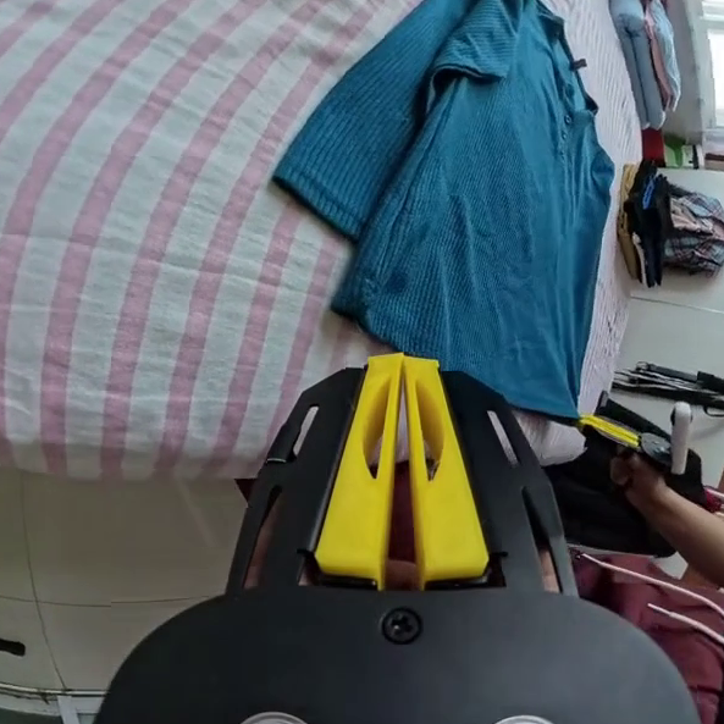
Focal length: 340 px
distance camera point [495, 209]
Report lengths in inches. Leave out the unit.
17.1

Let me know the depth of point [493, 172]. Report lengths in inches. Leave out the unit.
16.4

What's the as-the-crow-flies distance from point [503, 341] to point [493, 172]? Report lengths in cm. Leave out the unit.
25.1

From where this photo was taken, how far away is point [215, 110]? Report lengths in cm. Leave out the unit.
19.5

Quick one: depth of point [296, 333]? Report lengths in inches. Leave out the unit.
10.9

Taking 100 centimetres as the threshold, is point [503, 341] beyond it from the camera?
No.

